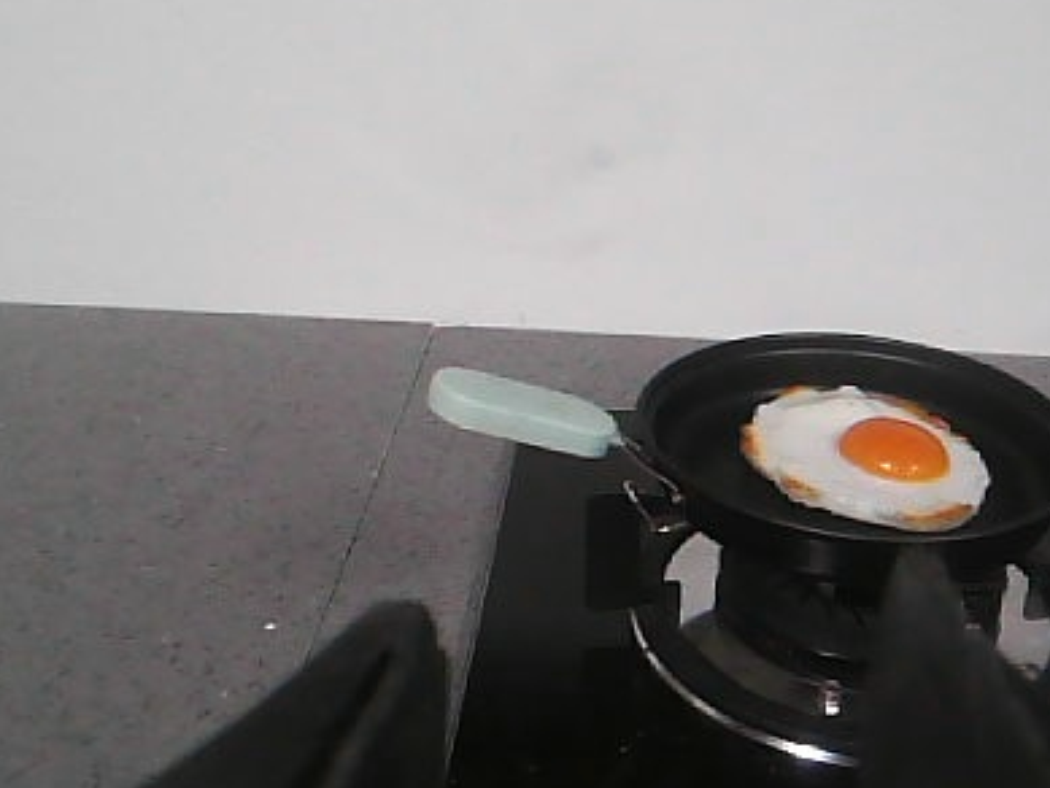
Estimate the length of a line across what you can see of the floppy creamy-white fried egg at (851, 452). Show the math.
Physical span ~ 9.4 cm
Opposite edges: (747, 423), (986, 490)
Span in the image = sqrt((986 - 747)**2 + (490 - 423)**2) = 248 px
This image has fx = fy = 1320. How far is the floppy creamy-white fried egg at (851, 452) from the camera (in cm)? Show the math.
Depth = focal length * physical span / span in the image = 1320 * 9.4 / 248 = 50.0 cm
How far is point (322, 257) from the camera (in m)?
0.739
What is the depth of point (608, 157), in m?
0.714
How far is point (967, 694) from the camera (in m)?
0.104
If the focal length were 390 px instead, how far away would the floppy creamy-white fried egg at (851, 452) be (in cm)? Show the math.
Depth = focal length * physical span / span in the image = 390 * 9.4 / 248 = 14.8 cm
